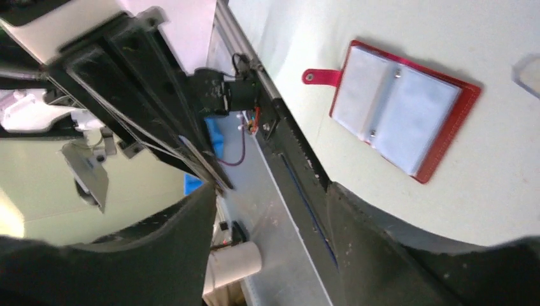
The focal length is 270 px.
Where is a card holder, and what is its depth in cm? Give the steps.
Position in the image: (402, 105)
Edges: (359, 138), (406, 59)
Size in the image = √((406 - 359)² + (138 - 59)²) = 92 px
Actual size ≈ 9.8 cm
Depth = focal length × actual size / size in the image = 270 × 9.8 / 92 = 28.8 cm
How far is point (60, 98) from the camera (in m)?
0.294
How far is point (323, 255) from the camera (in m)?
0.443
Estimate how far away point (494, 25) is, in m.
0.209
